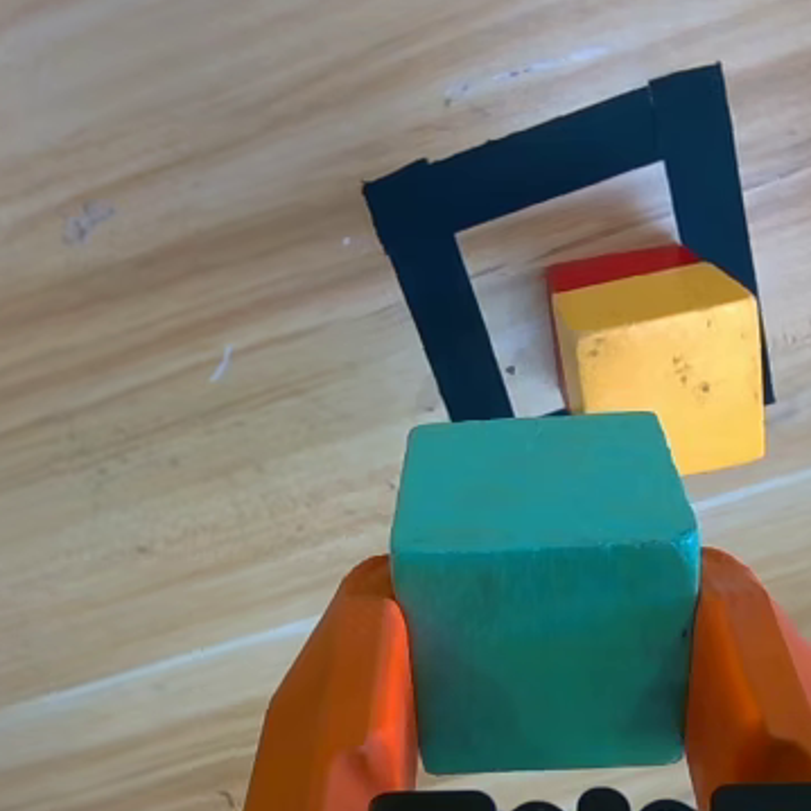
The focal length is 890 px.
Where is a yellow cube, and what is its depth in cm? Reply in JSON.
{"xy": [663, 342], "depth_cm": 19.3}
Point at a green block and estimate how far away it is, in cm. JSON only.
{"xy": [543, 538], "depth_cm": 12.4}
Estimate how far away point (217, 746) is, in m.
0.345
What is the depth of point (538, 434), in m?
0.148
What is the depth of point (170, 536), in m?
0.299
